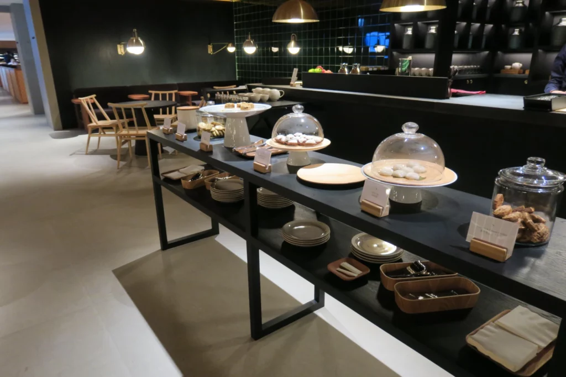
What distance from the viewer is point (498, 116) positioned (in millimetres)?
2752

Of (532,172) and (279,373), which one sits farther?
(279,373)

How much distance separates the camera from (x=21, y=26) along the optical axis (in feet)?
28.9

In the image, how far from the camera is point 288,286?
243 centimetres

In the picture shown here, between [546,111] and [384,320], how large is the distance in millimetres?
2121

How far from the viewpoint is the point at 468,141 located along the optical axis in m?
3.09

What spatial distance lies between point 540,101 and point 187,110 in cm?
231

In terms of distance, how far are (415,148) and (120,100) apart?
25.1ft

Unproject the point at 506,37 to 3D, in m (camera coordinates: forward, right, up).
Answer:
(5.27, 3.04, 2.05)

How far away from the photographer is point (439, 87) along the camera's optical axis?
10.6ft

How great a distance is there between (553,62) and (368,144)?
2748mm

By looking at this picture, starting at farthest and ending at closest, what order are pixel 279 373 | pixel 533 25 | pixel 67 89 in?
1. pixel 67 89
2. pixel 533 25
3. pixel 279 373

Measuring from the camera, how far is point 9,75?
552 inches

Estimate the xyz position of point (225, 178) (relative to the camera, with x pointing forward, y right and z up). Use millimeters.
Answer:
(2543, -376, 67)

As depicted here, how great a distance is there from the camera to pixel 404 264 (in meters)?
1.43

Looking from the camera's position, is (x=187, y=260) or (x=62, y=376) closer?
(x=62, y=376)

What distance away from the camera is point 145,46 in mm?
8297

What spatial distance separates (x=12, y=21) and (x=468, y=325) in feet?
36.4

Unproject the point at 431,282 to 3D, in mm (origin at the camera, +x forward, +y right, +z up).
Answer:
(1315, 506, -318)

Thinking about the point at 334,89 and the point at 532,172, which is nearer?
the point at 532,172

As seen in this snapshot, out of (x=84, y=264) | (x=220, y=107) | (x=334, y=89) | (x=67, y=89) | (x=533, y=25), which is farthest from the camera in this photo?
(x=67, y=89)

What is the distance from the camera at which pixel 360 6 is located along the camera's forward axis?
20.9 feet

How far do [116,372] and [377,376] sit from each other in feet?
3.91
